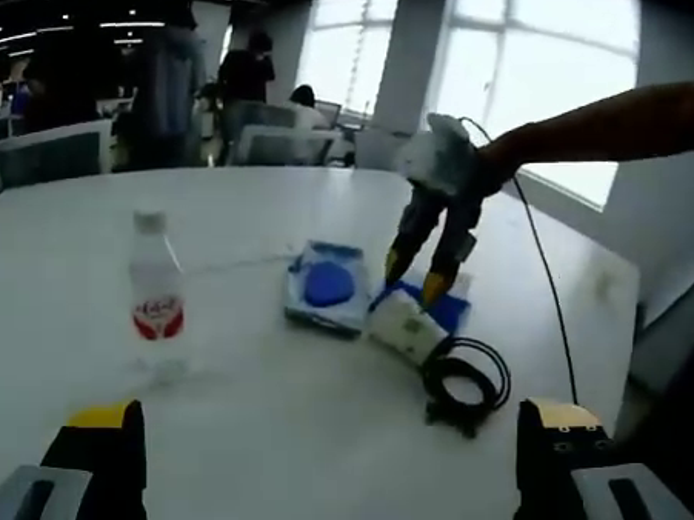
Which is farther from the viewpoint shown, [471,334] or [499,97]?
[499,97]

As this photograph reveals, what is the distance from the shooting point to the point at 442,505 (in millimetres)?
225

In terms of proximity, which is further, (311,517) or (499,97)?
(499,97)

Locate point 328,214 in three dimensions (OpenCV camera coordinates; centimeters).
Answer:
(-4.3, -10.5, 75.4)

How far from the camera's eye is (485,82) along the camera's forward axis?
2.422 meters

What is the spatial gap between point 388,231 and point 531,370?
0.438 m

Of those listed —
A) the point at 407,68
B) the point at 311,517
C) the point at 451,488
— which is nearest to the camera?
the point at 311,517

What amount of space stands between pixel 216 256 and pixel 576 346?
0.647 meters

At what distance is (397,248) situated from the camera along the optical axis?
39.1 cm

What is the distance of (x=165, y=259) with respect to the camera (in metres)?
0.238

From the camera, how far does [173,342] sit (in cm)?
26.6

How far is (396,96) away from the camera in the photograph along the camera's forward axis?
3236 millimetres

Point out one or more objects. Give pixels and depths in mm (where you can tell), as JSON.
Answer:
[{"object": "clear water bottle", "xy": [156, 296]}, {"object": "coiled black cable", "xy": [467, 380]}, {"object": "white round table", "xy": [254, 476], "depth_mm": 228}]

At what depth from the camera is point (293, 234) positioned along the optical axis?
63.5cm

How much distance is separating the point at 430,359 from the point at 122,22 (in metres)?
5.971

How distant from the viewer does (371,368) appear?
371mm

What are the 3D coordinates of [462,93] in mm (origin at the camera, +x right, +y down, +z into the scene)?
(1093, -1565, 2658)

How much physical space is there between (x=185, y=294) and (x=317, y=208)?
1.421 feet
